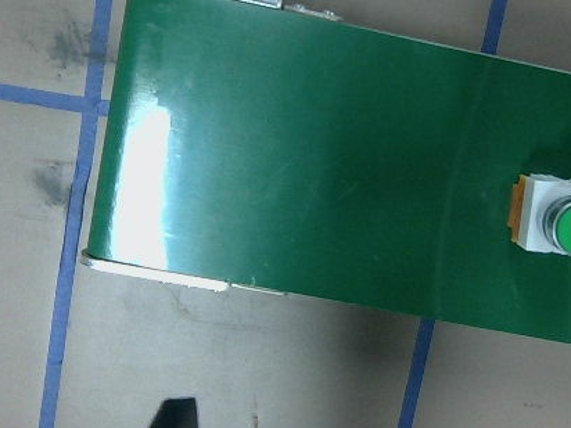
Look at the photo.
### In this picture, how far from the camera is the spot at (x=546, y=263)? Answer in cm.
35.4cm

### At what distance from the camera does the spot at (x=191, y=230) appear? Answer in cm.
35.6cm

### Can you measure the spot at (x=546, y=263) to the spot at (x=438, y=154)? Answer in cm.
8.9cm

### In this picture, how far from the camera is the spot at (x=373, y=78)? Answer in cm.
33.8cm

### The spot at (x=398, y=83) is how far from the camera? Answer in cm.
33.8cm

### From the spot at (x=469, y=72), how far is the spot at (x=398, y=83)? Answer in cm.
3.9cm

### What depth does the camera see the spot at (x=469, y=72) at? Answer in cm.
33.5cm

